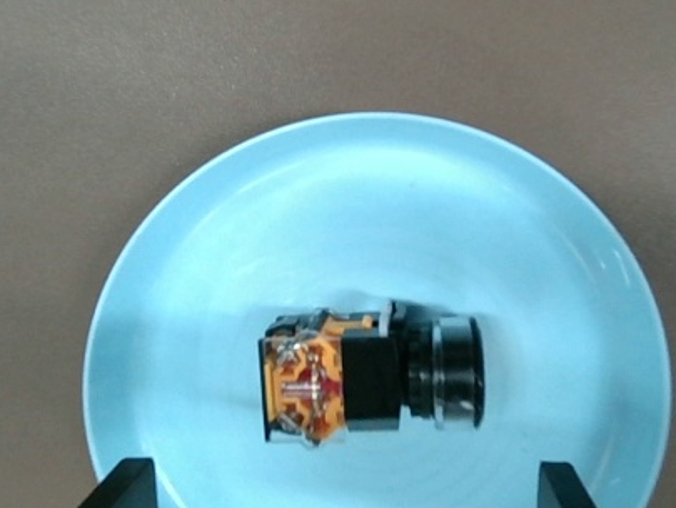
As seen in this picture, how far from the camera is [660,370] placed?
0.664ft

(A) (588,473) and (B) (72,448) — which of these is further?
(B) (72,448)

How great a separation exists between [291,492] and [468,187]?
0.399 ft

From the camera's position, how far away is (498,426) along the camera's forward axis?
219 millimetres

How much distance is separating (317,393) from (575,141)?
4.55 inches

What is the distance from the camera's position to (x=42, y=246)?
0.740ft

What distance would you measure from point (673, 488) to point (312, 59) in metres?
0.196

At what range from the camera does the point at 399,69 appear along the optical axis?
0.208 meters

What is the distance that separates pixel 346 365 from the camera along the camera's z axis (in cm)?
19.3

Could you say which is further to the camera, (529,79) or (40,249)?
(40,249)

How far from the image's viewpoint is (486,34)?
0.668 ft

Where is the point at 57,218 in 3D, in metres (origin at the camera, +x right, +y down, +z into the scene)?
(-0.093, -0.012, 0.224)

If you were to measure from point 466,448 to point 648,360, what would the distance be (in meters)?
0.068

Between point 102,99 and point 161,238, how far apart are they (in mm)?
50

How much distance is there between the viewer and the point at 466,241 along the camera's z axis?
21.0cm

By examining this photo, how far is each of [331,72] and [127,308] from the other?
0.100 m

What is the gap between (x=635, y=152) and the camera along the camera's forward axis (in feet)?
0.676

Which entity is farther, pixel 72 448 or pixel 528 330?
pixel 72 448

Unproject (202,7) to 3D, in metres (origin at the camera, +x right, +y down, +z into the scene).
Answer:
(-0.043, -0.078, 0.209)

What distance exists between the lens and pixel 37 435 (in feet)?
0.776

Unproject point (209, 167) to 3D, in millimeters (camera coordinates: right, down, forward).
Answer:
(-39, -26, 201)
